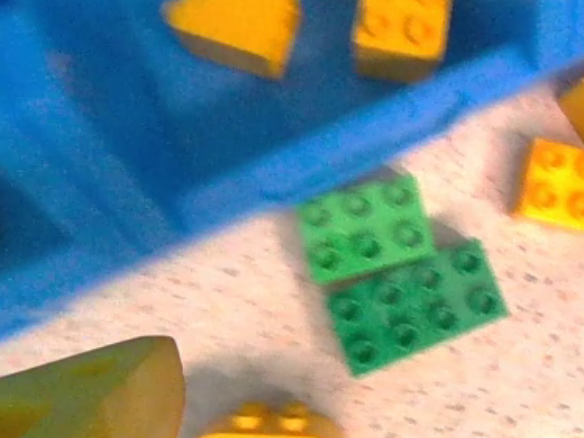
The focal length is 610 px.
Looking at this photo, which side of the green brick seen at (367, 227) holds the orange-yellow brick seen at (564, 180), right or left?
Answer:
right
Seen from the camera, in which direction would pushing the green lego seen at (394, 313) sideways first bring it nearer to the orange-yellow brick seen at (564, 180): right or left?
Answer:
right
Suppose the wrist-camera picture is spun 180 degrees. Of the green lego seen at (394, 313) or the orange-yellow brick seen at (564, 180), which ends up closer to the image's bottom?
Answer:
the orange-yellow brick
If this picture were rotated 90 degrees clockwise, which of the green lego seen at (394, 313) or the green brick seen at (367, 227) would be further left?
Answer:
the green lego
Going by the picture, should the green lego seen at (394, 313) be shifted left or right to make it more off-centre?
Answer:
right
